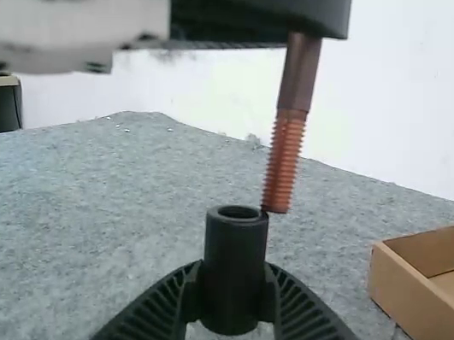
distance from camera to the copper bolt? (in mm) No need to be exact.
about 111 millimeters

How wide does the black sleeve measure? (in mm) No need to be exact.
about 19 millimeters

what length is the black sleeve
(in mm) No need to be exact.
about 39 millimeters

Could you estimate how far the cardboard box is from the camera? (in mm) No need to be exact.
about 194 millimeters

please estimate depth for the black sleeve
(in mm) No need to be exact.
about 111 millimeters

